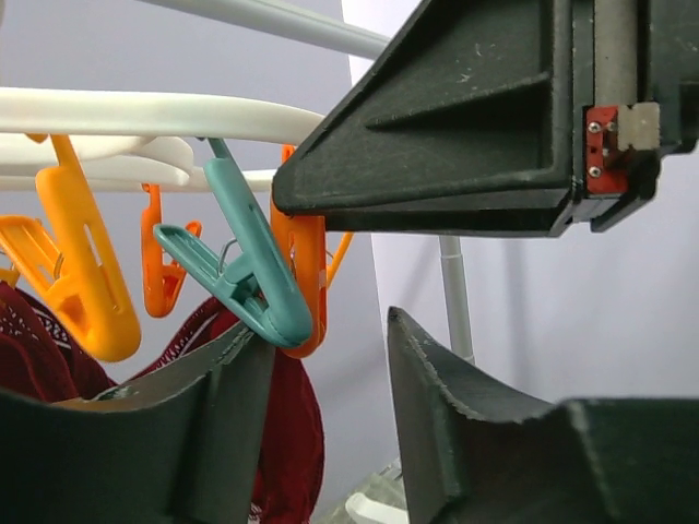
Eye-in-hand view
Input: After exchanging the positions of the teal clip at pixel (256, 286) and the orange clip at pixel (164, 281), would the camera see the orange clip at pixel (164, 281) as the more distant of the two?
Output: No
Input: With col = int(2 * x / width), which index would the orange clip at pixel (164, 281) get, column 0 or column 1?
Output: Column 0
